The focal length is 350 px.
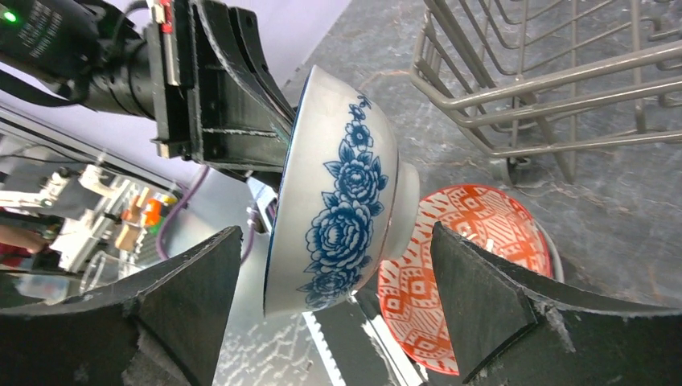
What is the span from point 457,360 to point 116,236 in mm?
1189

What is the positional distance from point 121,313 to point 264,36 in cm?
71.0

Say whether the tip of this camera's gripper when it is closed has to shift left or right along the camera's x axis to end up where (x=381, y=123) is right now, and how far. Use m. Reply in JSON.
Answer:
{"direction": "right", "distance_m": 0.018}

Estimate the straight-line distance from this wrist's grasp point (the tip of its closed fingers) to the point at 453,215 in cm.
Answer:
13.5

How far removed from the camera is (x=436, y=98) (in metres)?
0.181

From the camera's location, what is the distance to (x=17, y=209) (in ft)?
3.498

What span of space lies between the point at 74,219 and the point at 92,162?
66.8 centimetres

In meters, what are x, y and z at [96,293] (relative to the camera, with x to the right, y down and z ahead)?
(-0.056, 0.023, 0.079)

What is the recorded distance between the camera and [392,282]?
0.261 metres

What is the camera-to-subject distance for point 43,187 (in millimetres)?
1070

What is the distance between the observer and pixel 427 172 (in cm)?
36.2

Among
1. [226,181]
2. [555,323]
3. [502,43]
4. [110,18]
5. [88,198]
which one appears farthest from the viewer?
[88,198]

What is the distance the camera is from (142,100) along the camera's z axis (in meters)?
0.235

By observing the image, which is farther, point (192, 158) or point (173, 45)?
point (192, 158)

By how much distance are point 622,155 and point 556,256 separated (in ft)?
0.385

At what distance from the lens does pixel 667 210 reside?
0.222 meters

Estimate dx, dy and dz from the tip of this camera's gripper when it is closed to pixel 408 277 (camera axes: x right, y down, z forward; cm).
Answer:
(5.5, 4.7, 11.7)

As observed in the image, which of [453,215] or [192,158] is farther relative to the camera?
[453,215]

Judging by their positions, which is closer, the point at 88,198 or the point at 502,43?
the point at 502,43

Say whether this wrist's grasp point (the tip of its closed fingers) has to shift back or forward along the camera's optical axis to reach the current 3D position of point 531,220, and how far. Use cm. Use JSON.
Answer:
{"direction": "forward", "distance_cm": 4.2}

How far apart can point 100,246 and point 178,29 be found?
122.7 centimetres

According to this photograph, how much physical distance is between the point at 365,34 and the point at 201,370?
0.550 m

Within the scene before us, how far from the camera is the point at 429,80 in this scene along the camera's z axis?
0.691ft

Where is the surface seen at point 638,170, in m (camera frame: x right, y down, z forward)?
(0.209, -0.016, 0.241)

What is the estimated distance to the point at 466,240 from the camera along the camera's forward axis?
11.9 cm

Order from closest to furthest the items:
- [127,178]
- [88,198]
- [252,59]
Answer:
[252,59] → [127,178] → [88,198]

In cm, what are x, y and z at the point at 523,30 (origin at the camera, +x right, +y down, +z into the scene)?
(18.4, -16.4, 34.4)
